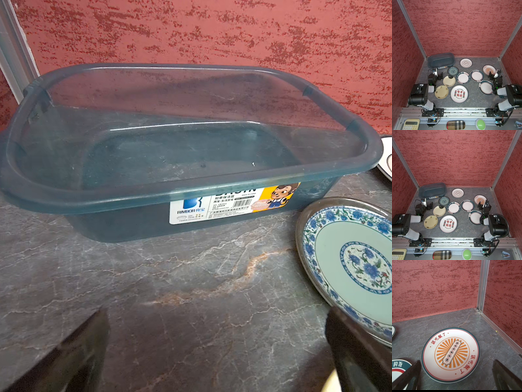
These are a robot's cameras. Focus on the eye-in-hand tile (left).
Comparing how far the plastic bin near <123, 203> and the point at <151, 159> are from the camera, the nearer is the plastic bin near <123, 203>.
The camera is separated from the point at <70, 247> by 8.6 inches.
Of the point at <195, 159> and the point at <59, 294>, the camera is closer to the point at <59, 294>.
By my estimate, the point at <14, 18> is 13.8 inches from the camera.
From where the picture was taken, the point at <141, 21> is about 13.6 inches away.
The point at <207, 30> sits 13.6 inches from the camera.
The straight-line distance between the point at <14, 18> and the point at <195, 159> is 13.1 inches.
